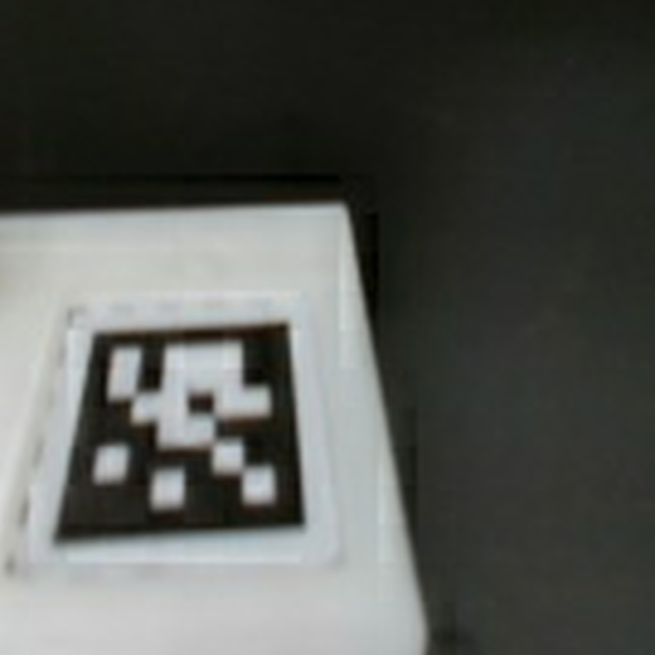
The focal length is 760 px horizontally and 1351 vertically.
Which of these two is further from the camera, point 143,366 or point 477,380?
point 477,380

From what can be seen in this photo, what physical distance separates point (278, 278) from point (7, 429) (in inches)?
1.21

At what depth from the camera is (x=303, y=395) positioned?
0.233ft

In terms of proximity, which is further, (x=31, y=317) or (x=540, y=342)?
(x=540, y=342)

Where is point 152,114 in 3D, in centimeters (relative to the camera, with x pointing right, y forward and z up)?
(-2.3, 10.1, 1.6)

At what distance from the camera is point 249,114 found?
3.96 inches

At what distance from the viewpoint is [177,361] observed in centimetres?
7.4

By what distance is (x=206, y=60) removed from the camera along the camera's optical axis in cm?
9.9

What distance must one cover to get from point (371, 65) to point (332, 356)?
0.03 m

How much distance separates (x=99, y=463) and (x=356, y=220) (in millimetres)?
48

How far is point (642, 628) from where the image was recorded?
116 mm

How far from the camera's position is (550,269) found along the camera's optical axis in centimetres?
10.4

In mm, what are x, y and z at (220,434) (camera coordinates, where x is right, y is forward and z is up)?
(-9, 67, -5)

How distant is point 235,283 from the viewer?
0.273 feet

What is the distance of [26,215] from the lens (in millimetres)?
105

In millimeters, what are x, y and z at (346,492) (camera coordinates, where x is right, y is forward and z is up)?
(2, 63, -8)

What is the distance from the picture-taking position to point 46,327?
0.08 meters

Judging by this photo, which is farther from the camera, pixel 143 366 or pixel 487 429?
pixel 487 429

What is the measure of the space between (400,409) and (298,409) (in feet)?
0.14

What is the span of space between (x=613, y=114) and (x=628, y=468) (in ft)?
0.10
